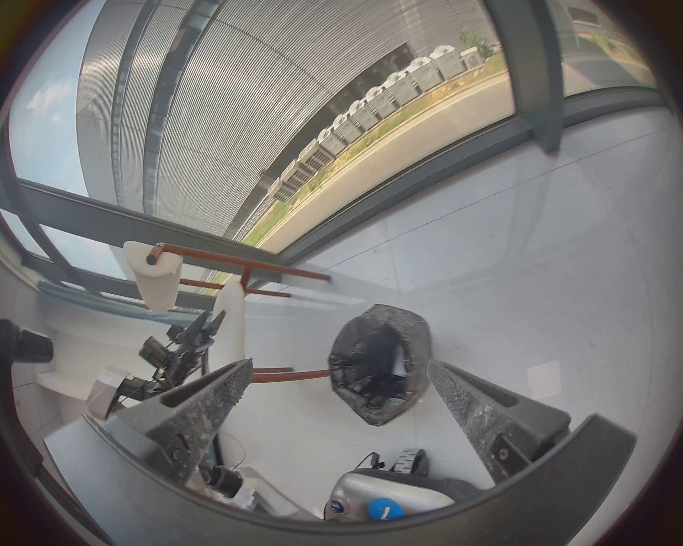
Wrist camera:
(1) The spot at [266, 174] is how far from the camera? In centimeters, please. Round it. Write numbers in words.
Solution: fifty-nine centimetres
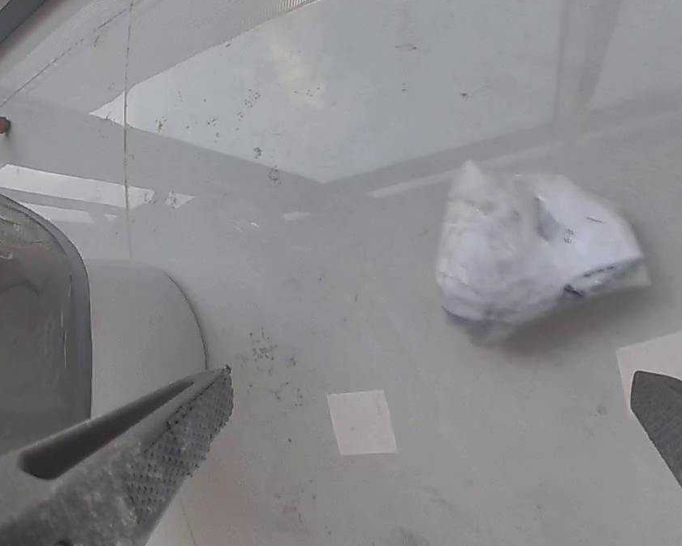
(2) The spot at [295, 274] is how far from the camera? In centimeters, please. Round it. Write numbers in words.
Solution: thirty-four centimetres
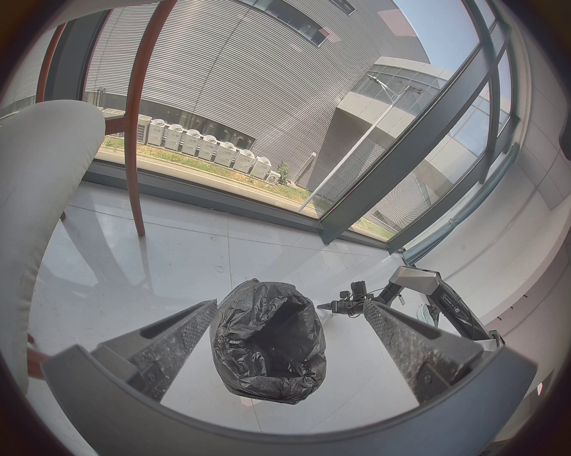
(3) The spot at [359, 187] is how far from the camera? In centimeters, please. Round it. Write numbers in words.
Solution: eighty-six centimetres
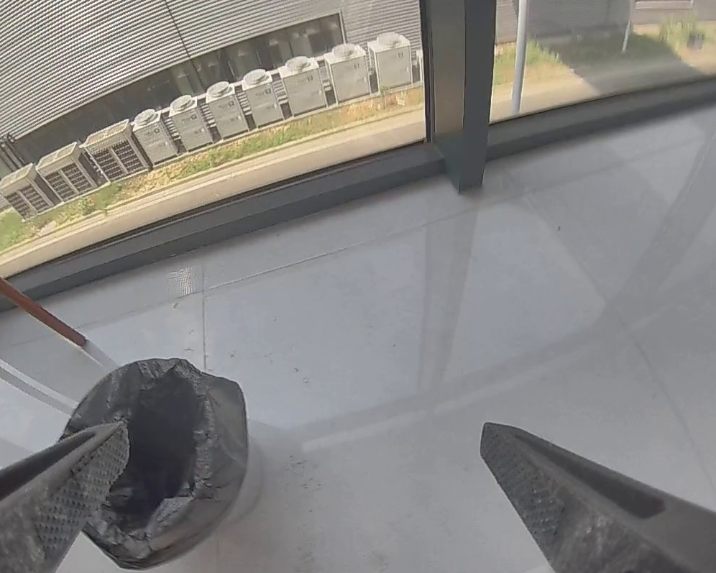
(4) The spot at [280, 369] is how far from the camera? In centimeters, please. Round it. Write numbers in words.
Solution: sixty-eight centimetres
